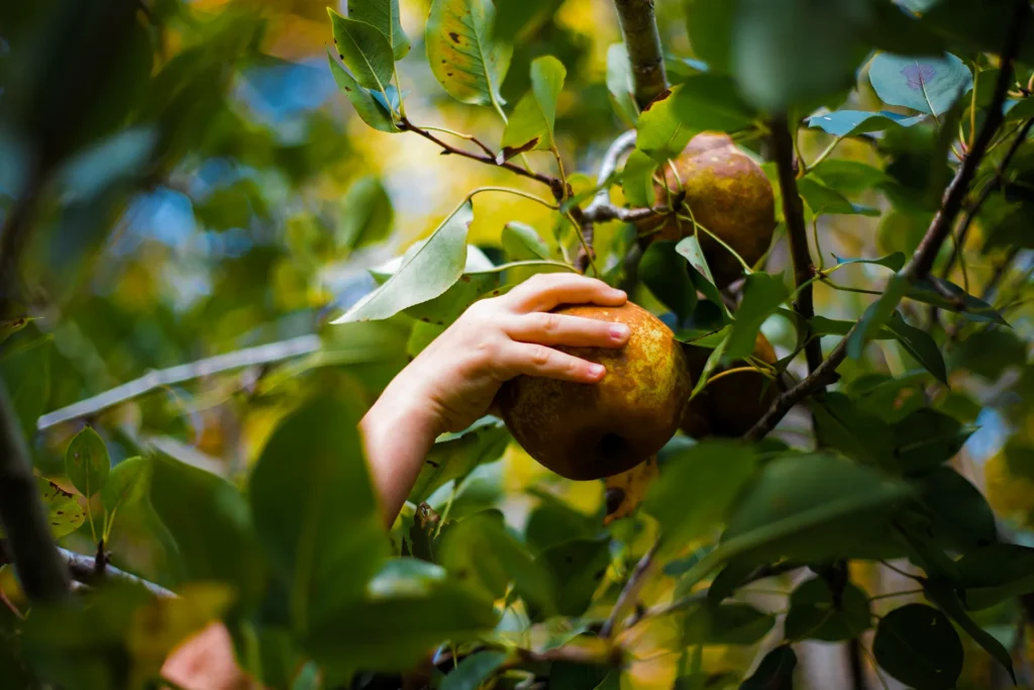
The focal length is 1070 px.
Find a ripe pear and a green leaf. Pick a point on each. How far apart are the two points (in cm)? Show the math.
Ripe pear: pixel (604, 403), depth ≈ 40.1 cm
Green leaf: pixel (317, 509), depth ≈ 26.7 cm
Offset in the image plane ≈ 8.5 cm
Depth offset = 40.1 - 26.7 = 13.4 cm
Straight-line distance = √(offset in the image plane² + depth offset²) = √(8.5² + 13.4²) = 15.9 cm
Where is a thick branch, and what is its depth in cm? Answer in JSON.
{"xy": [181, 377], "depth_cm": 70.6}
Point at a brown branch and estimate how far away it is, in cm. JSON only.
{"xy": [795, 235], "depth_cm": 40.4}
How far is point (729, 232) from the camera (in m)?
0.466
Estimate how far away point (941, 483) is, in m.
0.457
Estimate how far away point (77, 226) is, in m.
0.244
